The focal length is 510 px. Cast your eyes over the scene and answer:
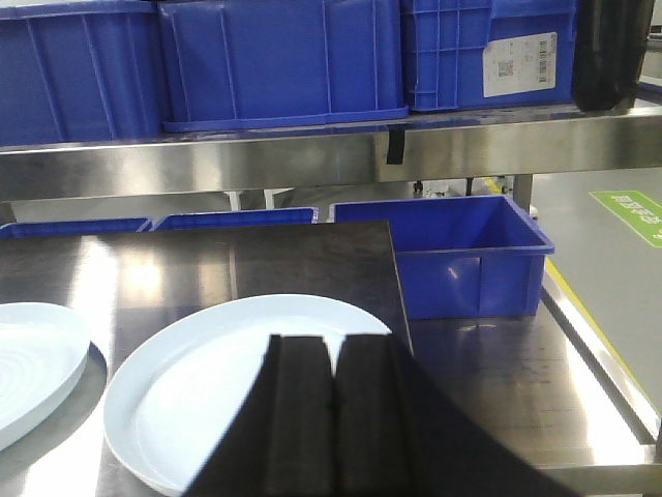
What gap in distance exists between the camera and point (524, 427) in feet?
2.890

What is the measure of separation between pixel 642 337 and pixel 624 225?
73.7 cm

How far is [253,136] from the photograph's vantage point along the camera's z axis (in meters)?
0.602

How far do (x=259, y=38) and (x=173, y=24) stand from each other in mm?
117

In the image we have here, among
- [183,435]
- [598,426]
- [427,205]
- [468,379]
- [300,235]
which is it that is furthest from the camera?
[427,205]

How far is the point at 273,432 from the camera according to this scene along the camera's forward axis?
0.084m

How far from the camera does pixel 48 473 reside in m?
0.287

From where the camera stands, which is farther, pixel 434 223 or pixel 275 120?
pixel 434 223

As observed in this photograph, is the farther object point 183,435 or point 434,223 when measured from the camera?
point 434,223

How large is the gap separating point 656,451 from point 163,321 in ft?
2.543

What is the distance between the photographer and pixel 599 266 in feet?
6.064

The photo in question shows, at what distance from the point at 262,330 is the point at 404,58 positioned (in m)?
0.494

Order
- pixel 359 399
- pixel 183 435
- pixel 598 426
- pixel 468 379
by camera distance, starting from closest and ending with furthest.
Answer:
pixel 359 399, pixel 183 435, pixel 598 426, pixel 468 379

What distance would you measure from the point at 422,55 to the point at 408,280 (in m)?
0.532

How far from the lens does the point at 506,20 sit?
700mm

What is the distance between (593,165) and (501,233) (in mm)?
781

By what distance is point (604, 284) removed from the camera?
69.25 inches

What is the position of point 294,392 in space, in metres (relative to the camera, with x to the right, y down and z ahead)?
(-0.006, 0.029, 0.093)

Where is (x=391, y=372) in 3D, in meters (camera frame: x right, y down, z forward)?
(0.012, 0.027, 0.099)

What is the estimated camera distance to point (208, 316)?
39.0cm

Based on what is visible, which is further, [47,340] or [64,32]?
[64,32]

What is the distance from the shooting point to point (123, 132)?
2.140 ft

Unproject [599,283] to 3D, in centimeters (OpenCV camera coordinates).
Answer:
(92.8, 17.6, 176.8)
